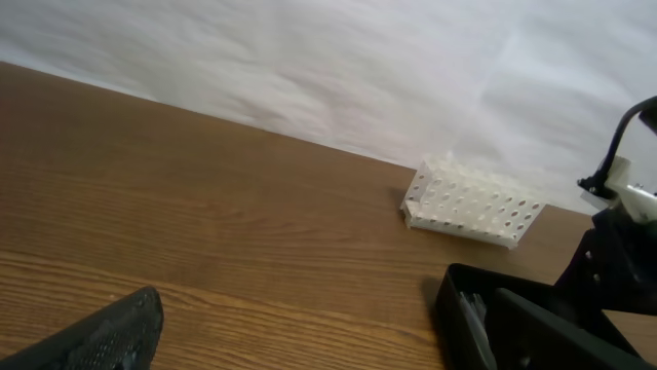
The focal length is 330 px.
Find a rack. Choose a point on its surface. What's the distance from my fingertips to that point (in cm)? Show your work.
Where the fingertips would meet: at (322, 309), depth ~ 9.6 cm
Rack: at (471, 201), depth ~ 47.1 cm
Ahead = object depth - fingertip depth = 47.1 - 9.6 = 37.5 cm
Right of the fingertips ~ 21.3 cm
Down from the fingertips ~ -1.3 cm
Distance = sqrt(ahead**2 + right**2 + down**2) = sqrt(37.5**2 + 21.3**2 + (-1.3)**2) = 43.1 cm
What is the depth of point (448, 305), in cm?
32.6
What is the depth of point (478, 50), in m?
0.554
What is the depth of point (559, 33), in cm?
53.9
